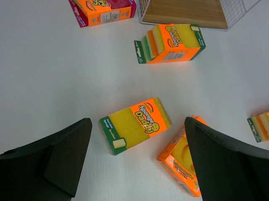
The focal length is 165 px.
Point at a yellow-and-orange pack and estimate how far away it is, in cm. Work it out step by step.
Position in the image: (135, 125)
Edges: (128, 108), (143, 141)
Apparent span = √((143 − 128)² + (141 − 108)²) = 36 px
Real span ≈ 6.8 cm
Distance = focal length × real span ÷ apparent span = 165 × 6.8 ÷ 36 = 31.2 cm
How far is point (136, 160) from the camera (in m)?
0.35
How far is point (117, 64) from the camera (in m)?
0.41
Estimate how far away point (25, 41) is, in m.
0.37
